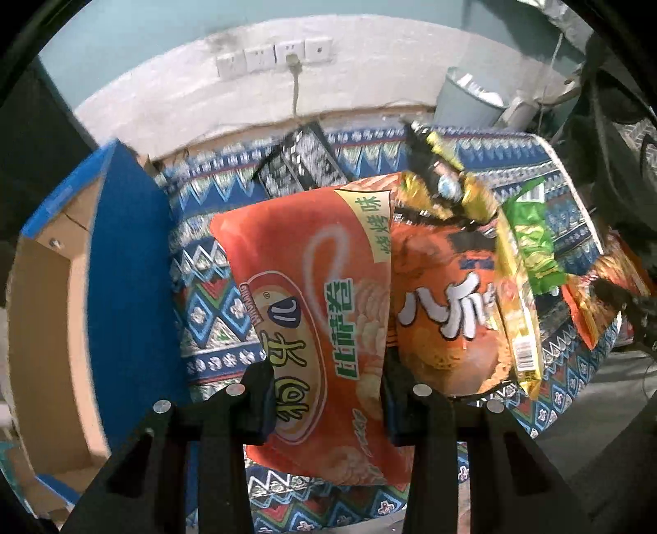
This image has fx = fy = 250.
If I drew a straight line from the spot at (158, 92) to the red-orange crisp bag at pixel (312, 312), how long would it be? 0.855 m.
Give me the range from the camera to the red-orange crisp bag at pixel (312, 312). 0.091 m.
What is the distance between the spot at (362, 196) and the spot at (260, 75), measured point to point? 0.778 m.
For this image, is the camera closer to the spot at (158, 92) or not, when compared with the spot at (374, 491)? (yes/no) No.
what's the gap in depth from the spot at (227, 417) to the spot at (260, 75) 0.501 m.
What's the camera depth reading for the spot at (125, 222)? 0.154 m.
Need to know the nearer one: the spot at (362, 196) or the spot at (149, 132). The spot at (362, 196).
